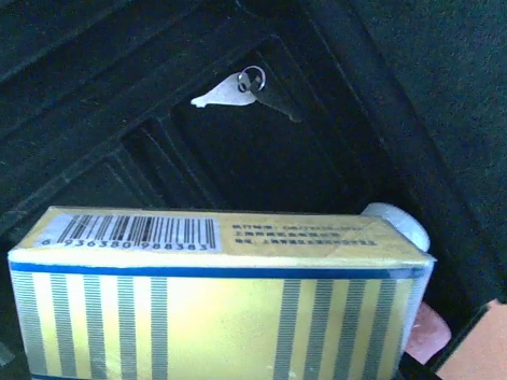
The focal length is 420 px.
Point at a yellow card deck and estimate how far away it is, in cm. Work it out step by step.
Location: (215, 320)
Edge pixels: (23, 339), (409, 336)
Size in the image = sqrt((409 - 23)^2 + (339 - 336)^2) = 386 px
True size ≈ 6.8 cm
Distance = focal length * true size / size in the image = 420 * 6.8 / 386 = 7.4 cm
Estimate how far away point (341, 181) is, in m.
0.234
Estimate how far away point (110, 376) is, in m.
0.075
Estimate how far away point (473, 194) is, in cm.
21.8
